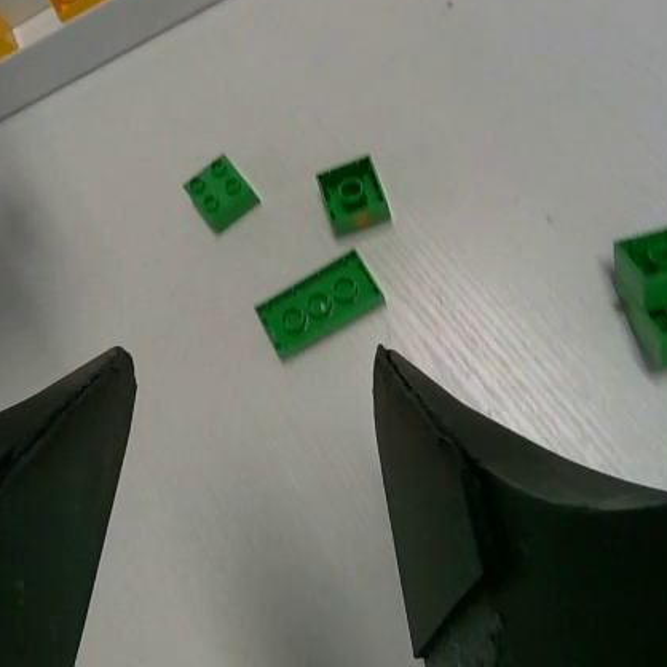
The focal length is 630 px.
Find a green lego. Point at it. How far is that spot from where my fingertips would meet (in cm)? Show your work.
Where the fingertips would meet: at (253, 363), depth ≈ 14.9 cm
Green lego: at (224, 197), depth ≈ 36.1 cm
Ahead = object depth - fingertip depth = 36.1 - 14.9 = 21.2 cm
Right of the fingertips ≈ -2.6 cm
Down from the fingertips ≈ -7.2 cm
Total distance = √(ahead² + right² + down²) = √(21.2² + (-2.6)² + (-7.2)²) = 22.5 cm
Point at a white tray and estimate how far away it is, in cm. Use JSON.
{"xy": [58, 51], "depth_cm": 42.4}
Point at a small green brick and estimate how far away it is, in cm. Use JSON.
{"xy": [664, 268], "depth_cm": 27.0}
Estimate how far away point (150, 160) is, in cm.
40.7
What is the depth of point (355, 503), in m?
0.308
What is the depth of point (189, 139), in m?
0.404
